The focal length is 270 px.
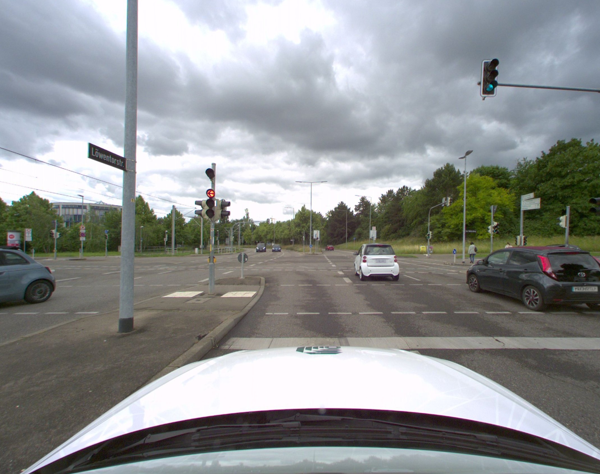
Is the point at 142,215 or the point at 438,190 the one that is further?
the point at 142,215

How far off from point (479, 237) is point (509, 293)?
45933mm

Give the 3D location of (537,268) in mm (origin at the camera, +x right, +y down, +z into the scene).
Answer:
(5326, 704, 5795)

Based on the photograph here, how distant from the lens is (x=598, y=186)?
123 ft

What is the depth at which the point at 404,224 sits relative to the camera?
70.2 meters

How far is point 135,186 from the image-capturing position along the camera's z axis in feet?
14.9

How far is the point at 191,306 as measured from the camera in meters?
6.68

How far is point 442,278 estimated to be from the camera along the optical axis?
11514mm

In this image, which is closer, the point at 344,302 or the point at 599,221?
the point at 344,302

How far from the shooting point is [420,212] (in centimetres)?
6000

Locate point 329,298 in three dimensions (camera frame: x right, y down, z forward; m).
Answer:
(0.84, 1.70, 7.49)

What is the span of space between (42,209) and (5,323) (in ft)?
221

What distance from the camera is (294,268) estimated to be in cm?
1742

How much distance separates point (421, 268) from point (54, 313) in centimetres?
1649

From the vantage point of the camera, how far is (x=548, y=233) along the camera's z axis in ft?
132

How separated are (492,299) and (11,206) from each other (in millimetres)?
85162

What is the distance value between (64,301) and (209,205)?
4.75 metres

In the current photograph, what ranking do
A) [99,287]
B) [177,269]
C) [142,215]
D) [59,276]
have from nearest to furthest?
1. [59,276]
2. [99,287]
3. [177,269]
4. [142,215]

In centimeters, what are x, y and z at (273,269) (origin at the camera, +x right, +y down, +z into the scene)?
(-154, 197, 1651)

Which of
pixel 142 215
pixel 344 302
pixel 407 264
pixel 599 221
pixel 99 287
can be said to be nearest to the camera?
pixel 344 302

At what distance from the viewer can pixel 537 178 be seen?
43.8m

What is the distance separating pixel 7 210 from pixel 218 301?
260ft

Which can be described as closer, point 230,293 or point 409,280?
point 230,293
